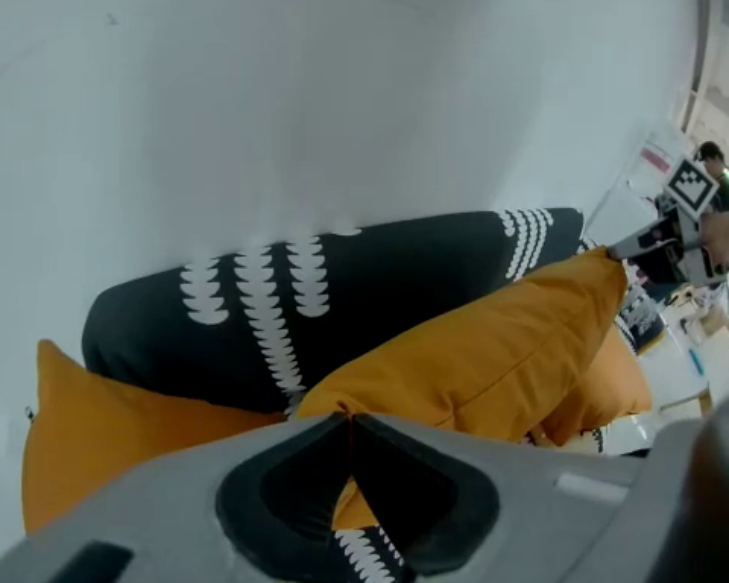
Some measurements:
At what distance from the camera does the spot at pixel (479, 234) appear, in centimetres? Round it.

44 cm.

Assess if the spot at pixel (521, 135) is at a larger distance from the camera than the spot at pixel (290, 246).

Yep.

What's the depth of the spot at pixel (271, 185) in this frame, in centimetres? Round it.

24 cm.

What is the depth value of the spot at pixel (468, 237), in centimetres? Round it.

43 cm.

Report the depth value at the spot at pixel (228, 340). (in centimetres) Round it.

26 cm.

